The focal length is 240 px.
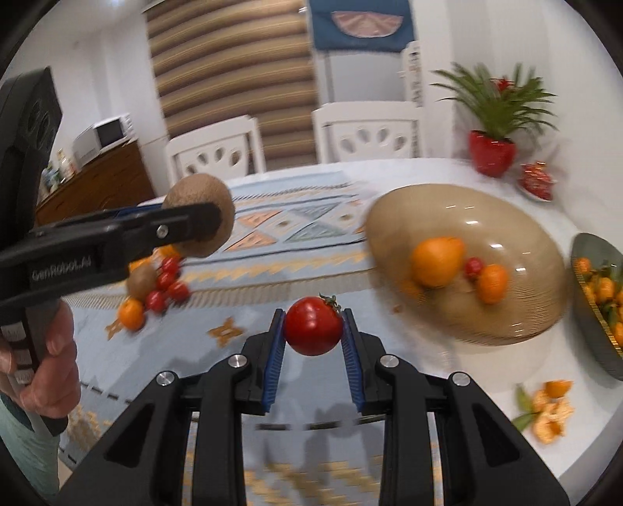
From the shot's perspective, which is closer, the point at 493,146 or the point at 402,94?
the point at 493,146

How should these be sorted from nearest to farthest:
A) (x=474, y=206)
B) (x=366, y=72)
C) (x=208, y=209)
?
1. (x=208, y=209)
2. (x=474, y=206)
3. (x=366, y=72)

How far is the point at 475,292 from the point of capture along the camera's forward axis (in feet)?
0.794

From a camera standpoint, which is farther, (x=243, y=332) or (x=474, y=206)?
(x=474, y=206)

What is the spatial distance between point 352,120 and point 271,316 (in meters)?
0.661

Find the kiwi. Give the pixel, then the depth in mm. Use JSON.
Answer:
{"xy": [200, 189], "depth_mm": 126}

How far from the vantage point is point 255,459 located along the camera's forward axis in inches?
5.43

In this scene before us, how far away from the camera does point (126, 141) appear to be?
4.328 feet

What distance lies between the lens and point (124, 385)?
18.6 cm

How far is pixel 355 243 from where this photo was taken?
1.082ft

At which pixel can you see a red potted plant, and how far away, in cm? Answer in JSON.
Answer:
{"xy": [492, 155], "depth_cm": 45.7}

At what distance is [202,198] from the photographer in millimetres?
125

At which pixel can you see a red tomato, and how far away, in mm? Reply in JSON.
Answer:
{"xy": [312, 326], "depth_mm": 105}

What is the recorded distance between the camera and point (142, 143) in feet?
5.171

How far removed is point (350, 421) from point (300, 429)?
1.58 inches

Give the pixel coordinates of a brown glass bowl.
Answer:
(506, 311)

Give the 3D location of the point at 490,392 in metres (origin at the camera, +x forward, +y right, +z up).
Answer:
(0.154, 0.171, -0.130)

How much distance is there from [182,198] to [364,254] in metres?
0.238

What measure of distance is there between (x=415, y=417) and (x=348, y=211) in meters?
0.363

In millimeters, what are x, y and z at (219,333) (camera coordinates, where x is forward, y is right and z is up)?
(242, -101, -85)

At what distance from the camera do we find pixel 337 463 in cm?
13.1
